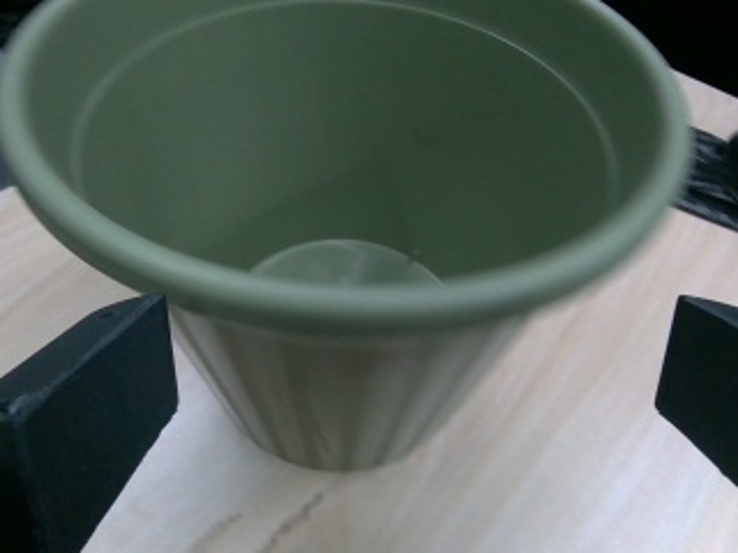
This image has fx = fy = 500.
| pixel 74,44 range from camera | 183mm |
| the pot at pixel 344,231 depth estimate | 340mm |
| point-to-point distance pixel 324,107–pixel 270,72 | 36mm |
